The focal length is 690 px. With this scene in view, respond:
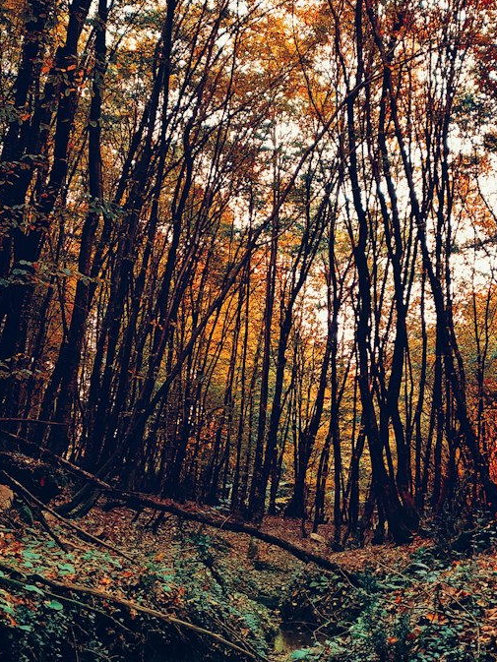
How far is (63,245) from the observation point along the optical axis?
38.0ft

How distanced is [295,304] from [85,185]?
6524mm

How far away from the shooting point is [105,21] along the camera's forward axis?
8.10m

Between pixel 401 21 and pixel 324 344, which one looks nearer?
pixel 401 21

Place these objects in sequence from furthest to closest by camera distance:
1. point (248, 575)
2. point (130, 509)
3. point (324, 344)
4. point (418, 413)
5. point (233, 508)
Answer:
1. point (324, 344)
2. point (233, 508)
3. point (418, 413)
4. point (130, 509)
5. point (248, 575)

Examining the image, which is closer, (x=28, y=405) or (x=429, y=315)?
(x=28, y=405)

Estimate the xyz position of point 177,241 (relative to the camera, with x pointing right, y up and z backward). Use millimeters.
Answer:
(-1191, 1576, -12085)

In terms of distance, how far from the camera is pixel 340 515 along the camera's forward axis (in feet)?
54.0

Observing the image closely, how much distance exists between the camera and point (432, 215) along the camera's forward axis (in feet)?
41.2

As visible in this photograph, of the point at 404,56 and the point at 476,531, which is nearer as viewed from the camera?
the point at 476,531

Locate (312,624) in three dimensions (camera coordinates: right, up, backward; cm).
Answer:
(78, -344, -817)

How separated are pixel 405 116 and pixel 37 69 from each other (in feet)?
23.1

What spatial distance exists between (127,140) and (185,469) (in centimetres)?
823

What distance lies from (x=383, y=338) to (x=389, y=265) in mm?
1685

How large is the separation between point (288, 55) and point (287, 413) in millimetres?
11550

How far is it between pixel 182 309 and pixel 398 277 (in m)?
5.66

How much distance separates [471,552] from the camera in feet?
28.8

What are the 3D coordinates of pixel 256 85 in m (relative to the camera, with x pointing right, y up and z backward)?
(0.20, 5.18, -14.29)

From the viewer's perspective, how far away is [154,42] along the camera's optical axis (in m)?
11.9

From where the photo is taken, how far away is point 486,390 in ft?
55.7

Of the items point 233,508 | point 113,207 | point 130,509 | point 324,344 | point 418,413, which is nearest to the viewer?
point 113,207

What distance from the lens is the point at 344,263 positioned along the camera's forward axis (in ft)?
57.9

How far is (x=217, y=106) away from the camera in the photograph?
44.9 ft
